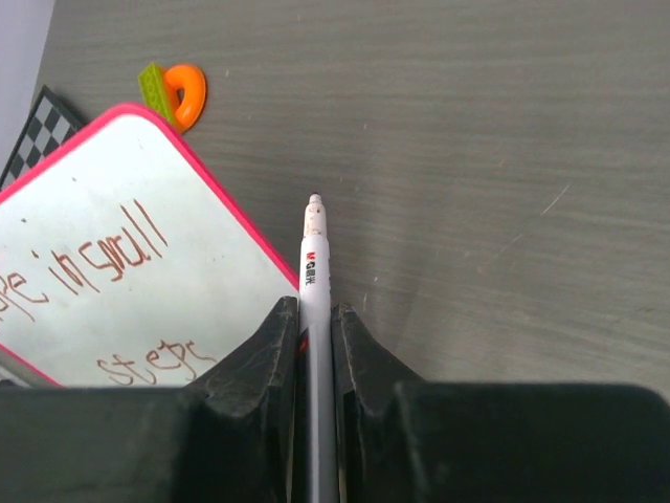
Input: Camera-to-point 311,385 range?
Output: 0.109 m
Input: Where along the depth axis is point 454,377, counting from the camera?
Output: 0.381 m
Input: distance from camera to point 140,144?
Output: 0.283 m
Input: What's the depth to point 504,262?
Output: 0.374 m
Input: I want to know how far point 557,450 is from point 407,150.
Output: 0.414 m
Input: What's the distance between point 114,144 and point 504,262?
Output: 0.303 m
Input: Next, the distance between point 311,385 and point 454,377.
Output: 0.301 m
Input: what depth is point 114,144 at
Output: 0.285 m
